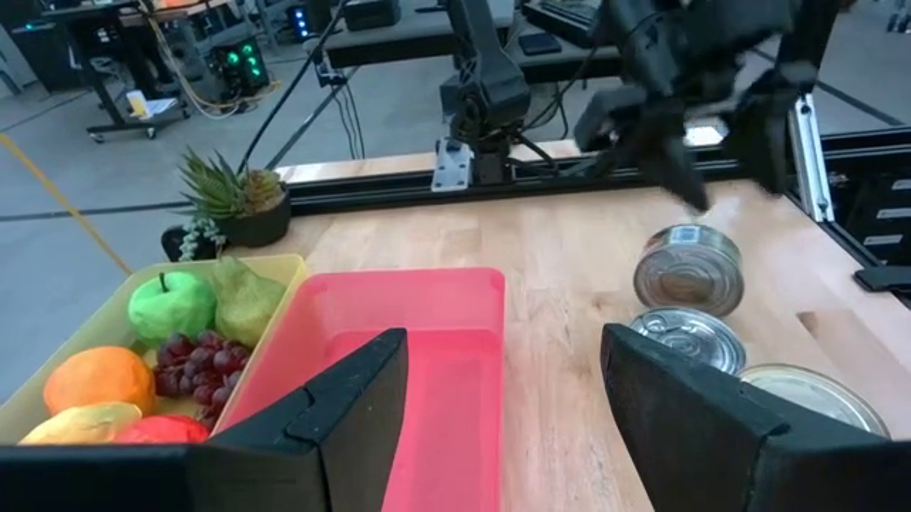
### How much do the fingers need to go left or right to get in line with the can located at (x=681, y=327)? (in metres) A rough figure will do.
From here, 0.17 meters to the right.

### For alignment with the fruit located at (x=103, y=376), how should the TCP move across and up or down in its own frame? (in metres) A rough figure will do.
The offset is 0.29 meters to the left and 0.15 meters down.

### How far back from the lens is the fruit located at (x=103, y=376)? (in metres) A rough figure will do.
Around 0.35 meters.

### Sideways, where's the pink bin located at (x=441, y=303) compared to the fingertips? (in metres) A rough figure will do.
Looks like 0.03 meters to the left.

### How far must the end effector move forward until its tips are level with the can located at (x=681, y=327)? (in metres) A rough figure will do.
Around 0.23 meters forward.

